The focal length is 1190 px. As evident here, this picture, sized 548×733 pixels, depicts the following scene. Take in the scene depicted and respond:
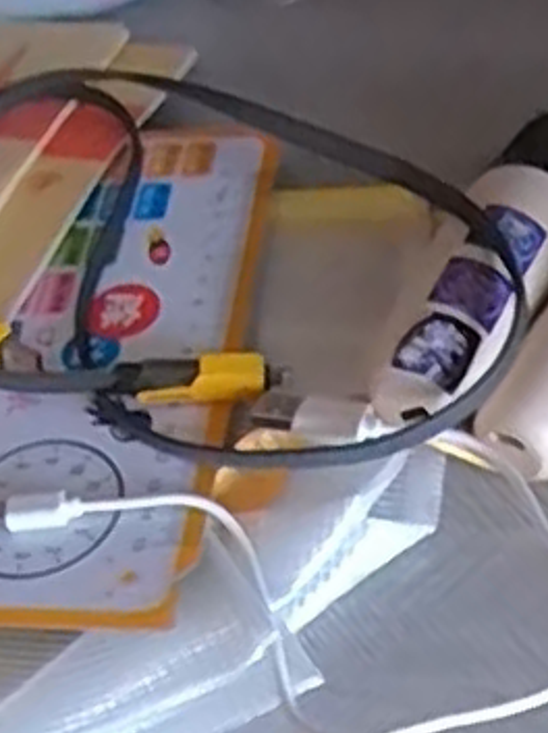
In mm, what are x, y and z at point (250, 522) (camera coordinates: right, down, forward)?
(-6, 40, 308)

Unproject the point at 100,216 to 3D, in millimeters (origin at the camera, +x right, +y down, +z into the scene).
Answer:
(-57, -49, 397)

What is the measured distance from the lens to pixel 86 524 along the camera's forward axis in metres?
0.310

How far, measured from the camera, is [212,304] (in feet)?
1.205

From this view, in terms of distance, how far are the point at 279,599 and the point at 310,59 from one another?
27.8 cm

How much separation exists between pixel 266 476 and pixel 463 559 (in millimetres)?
56

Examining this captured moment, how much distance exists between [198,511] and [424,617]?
64 millimetres

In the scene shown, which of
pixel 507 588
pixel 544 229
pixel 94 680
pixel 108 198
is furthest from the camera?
pixel 108 198

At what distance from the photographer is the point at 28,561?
306 mm

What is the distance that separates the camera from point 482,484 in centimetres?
32.6

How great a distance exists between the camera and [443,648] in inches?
11.90

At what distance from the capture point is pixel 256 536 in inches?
12.03

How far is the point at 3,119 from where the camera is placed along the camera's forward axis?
425 millimetres

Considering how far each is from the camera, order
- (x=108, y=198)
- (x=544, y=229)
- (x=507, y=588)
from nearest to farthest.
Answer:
(x=507, y=588)
(x=544, y=229)
(x=108, y=198)

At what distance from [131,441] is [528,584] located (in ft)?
0.371

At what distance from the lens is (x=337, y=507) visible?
0.297 meters

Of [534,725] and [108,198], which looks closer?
[534,725]

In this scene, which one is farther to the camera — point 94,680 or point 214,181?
point 214,181

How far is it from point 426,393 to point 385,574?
0.049m

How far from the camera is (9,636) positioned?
0.940 ft

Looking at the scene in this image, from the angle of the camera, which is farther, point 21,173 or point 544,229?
point 21,173

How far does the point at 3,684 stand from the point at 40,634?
0.050 ft

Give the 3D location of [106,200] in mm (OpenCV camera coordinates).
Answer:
(-56, -55, 401)
